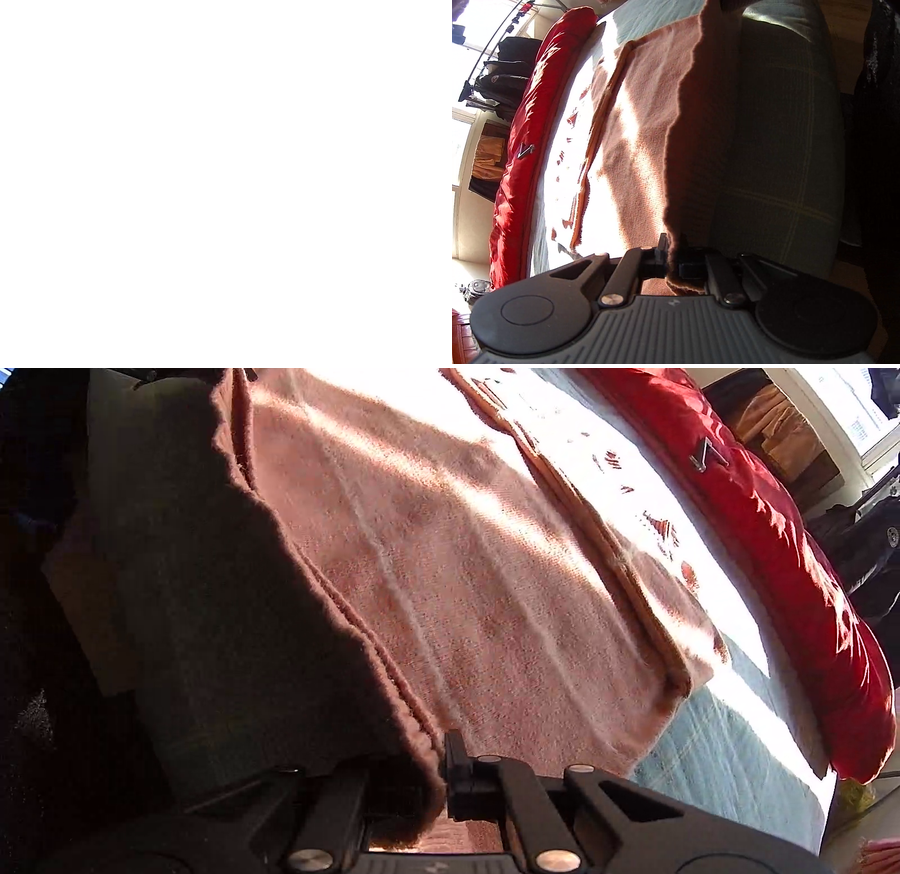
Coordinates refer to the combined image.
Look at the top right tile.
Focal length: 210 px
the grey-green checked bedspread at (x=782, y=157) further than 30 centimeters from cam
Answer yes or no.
no
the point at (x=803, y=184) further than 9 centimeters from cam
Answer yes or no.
yes
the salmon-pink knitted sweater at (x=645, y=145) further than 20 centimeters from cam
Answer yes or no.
yes
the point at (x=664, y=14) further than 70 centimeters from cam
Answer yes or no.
no
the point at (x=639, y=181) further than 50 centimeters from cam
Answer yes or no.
no
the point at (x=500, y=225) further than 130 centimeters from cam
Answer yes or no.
no
